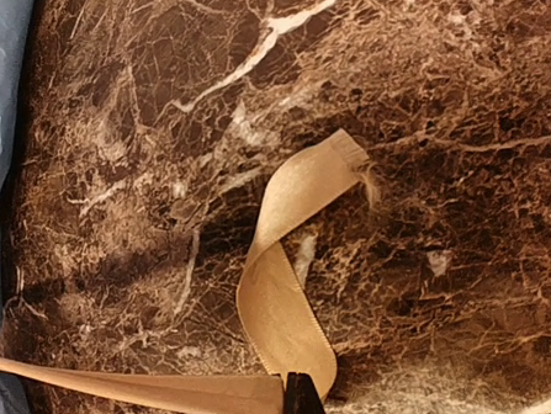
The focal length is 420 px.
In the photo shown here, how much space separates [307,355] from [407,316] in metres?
0.040

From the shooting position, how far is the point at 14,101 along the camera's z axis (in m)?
0.262

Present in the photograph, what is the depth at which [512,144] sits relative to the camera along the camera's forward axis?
0.356ft

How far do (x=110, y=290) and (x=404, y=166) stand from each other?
0.163 meters

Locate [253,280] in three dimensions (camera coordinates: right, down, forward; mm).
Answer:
(-8, 28, 157)

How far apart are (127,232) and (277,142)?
0.096m

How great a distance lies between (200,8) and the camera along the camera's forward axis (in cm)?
17.5

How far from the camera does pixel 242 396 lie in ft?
0.279

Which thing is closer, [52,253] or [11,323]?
[52,253]

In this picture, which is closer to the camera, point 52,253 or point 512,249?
point 512,249

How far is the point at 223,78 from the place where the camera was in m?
0.167

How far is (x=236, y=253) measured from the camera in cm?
16.4

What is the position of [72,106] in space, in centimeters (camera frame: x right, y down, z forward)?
(-12.6, -6.0, 23.4)

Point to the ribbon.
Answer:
(136,386)

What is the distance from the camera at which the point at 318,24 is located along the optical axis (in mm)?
143

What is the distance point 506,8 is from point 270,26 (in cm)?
8.8

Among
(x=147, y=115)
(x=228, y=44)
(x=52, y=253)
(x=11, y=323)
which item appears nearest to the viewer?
(x=228, y=44)

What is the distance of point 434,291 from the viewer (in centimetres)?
12.2
